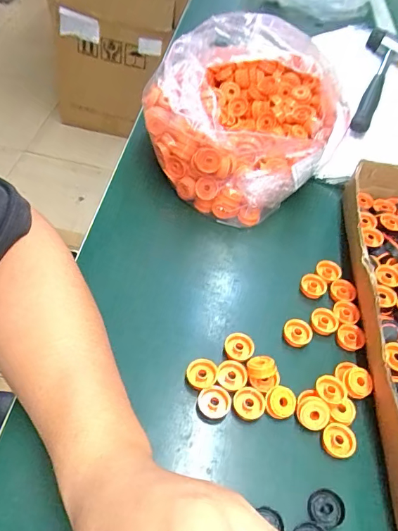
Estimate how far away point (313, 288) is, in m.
0.421
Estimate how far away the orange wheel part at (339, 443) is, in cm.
33.4
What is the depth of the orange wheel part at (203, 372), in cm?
35.7
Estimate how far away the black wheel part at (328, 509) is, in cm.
30.4
